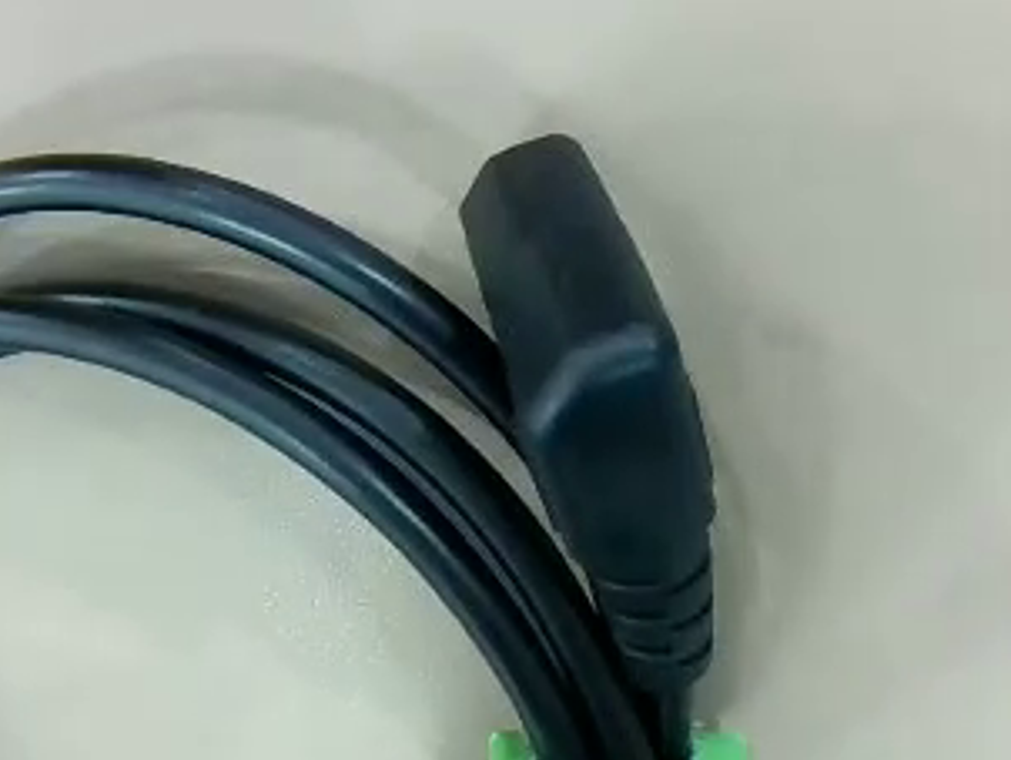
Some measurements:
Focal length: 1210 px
For a 3 cm opening, is the black plug narrow enough?
Answer:
yes
How long is the black plug from one end to the other, in cm?
Answer:
6.0 cm, roughly.
How much distance separates the camera from the black plug, in cm?
Answer:
Its depth is about 10.4 cm.
